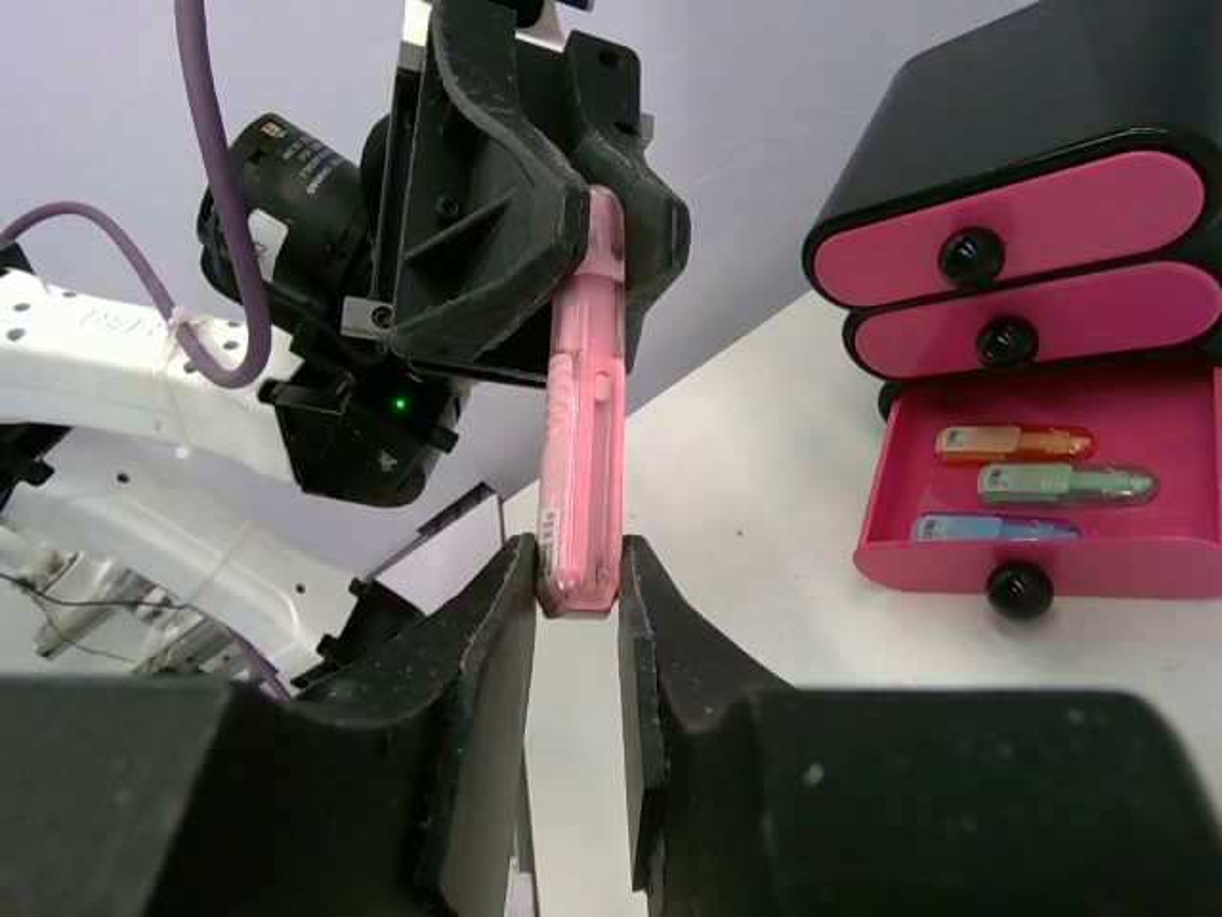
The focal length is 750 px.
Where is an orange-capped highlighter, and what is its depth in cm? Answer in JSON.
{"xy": [961, 444], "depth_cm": 45.6}
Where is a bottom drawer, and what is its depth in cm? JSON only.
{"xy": [1148, 411], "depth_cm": 41.0}
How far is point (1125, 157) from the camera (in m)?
0.31
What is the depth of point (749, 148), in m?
0.71
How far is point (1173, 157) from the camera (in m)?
0.30
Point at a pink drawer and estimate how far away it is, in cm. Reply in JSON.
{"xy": [1142, 306], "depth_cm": 35.4}
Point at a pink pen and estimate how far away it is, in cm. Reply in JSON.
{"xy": [587, 381], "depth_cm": 14.2}
